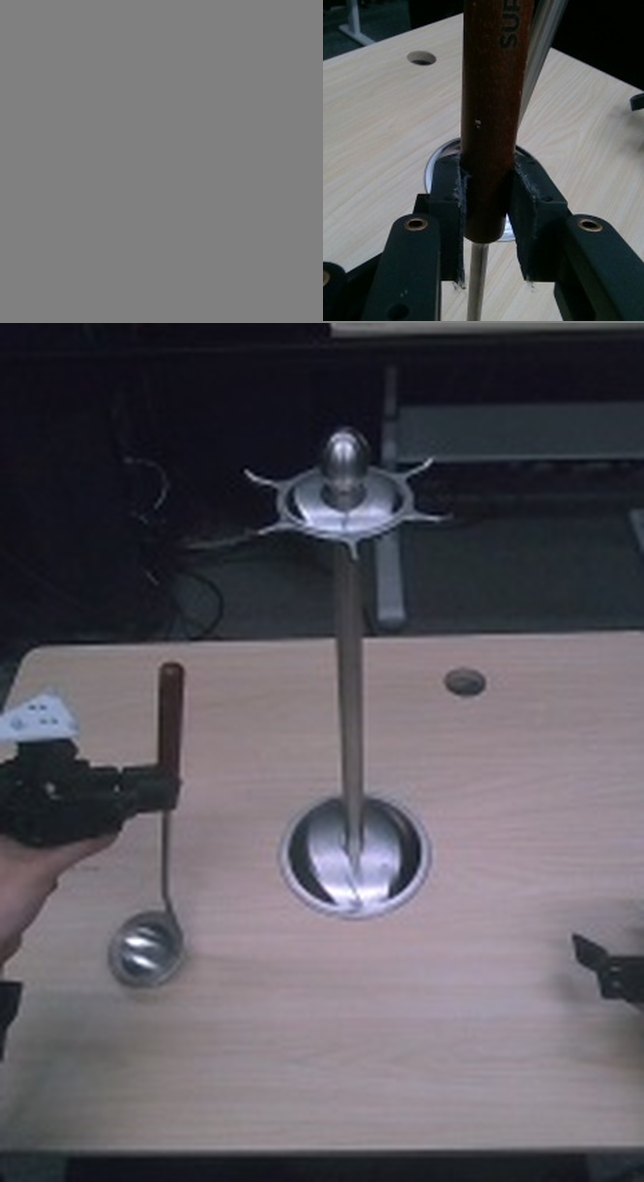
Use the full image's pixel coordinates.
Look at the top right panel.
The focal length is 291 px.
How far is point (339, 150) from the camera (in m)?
0.330
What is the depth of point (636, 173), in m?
0.387
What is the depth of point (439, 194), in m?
0.078
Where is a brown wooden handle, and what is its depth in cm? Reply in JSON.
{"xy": [494, 100], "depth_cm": 8.0}
